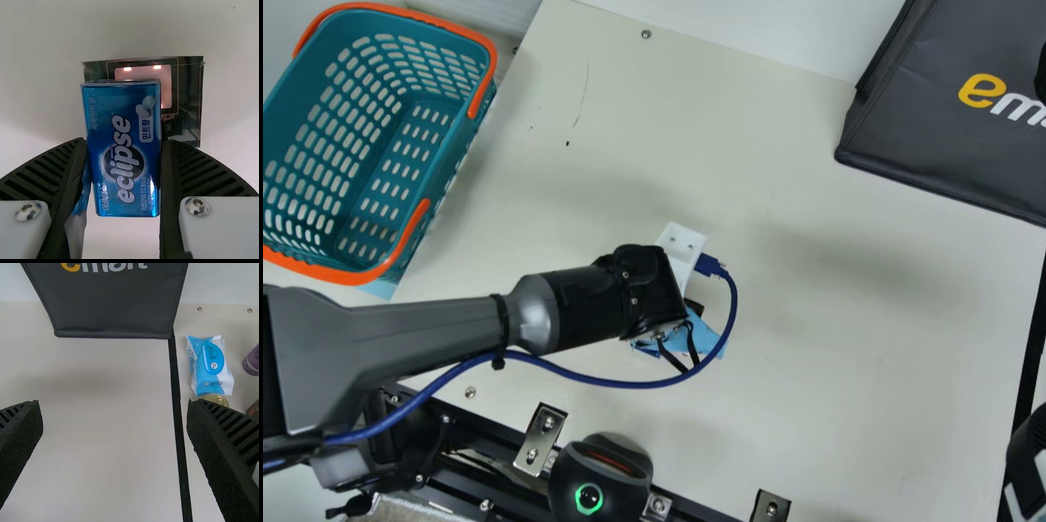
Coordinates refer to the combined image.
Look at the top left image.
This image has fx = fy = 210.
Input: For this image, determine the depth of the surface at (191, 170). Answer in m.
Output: 0.094 metres
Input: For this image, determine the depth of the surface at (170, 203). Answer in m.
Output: 0.076 metres
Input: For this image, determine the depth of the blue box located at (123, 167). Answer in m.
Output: 0.111 metres
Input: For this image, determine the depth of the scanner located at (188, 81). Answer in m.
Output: 0.123 metres
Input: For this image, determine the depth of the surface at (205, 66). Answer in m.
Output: 0.121 metres
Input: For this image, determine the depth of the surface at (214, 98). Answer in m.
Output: 0.127 metres
